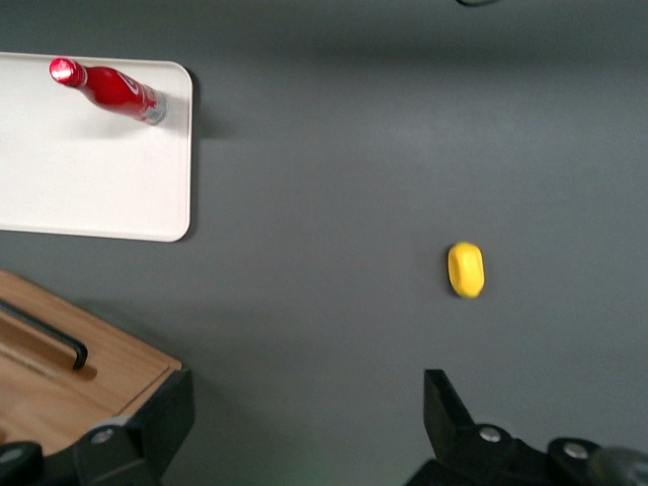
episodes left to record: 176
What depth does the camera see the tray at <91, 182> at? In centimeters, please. 59.7
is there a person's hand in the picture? no, there isn't
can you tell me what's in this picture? a gray surface with a red bottle on a white tray, a small yellow object, part of a wooden piece with a black handle, and black gripper parts along the bottom edge.
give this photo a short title robot gripper over a gray tabletop
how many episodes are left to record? 176 episodes
